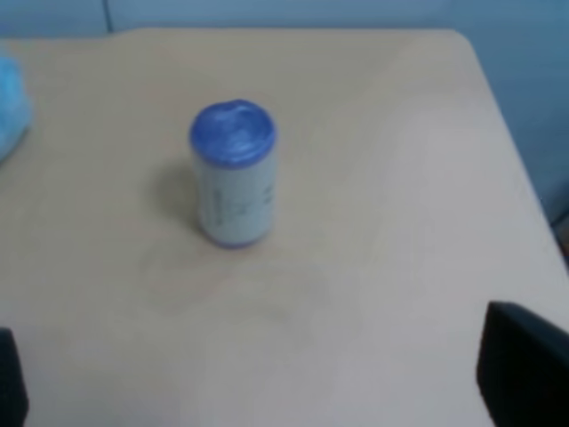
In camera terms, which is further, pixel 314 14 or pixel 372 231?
pixel 314 14

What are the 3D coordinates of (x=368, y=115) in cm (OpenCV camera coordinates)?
(8.0, -11.1, 55.2)

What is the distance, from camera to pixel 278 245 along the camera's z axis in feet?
1.505

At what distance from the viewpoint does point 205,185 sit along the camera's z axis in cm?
40.0

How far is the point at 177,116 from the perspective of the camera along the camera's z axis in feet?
1.749

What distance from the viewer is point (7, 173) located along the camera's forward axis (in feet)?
1.575

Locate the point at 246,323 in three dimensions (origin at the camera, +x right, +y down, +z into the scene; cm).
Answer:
(-3.3, 7.5, 41.7)

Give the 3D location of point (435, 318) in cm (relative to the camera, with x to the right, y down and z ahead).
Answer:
(11.5, 7.4, 43.1)

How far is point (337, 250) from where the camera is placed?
0.460 meters

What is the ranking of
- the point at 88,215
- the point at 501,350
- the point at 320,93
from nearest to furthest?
1. the point at 501,350
2. the point at 88,215
3. the point at 320,93

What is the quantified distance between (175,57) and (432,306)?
0.367 m

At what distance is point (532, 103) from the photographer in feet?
2.514

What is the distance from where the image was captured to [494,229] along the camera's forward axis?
0.483 metres

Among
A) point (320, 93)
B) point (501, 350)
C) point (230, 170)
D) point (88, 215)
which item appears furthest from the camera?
point (320, 93)

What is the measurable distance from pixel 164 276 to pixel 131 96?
20.8 centimetres

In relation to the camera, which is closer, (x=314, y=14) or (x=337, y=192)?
(x=337, y=192)

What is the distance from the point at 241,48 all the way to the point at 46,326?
1.154ft

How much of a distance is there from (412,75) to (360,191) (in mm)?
176

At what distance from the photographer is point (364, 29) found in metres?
0.631

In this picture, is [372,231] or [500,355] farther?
[372,231]

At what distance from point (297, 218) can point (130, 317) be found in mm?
160

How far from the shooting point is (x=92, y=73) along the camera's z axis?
0.558 meters

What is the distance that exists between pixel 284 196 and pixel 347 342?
14.4 centimetres
